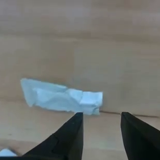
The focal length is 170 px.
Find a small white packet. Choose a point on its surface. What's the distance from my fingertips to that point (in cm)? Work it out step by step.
Where the fingertips would meet: pixel (106, 121), depth: about 10.9 cm
Small white packet: pixel (60, 97), depth: about 12.0 cm
Ahead = object depth - fingertip depth = 12.0 - 10.9 = 1.1 cm
Right of the fingertips: about -3.1 cm
Down from the fingertips: about -1.5 cm
Straight-line distance = sqrt(ahead^2 + right^2 + down^2) = sqrt(1.1^2 + (-3.1)^2 + (-1.5)^2) = 3.6 cm
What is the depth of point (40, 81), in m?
0.117
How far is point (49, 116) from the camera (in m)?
0.133
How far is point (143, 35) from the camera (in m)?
0.094
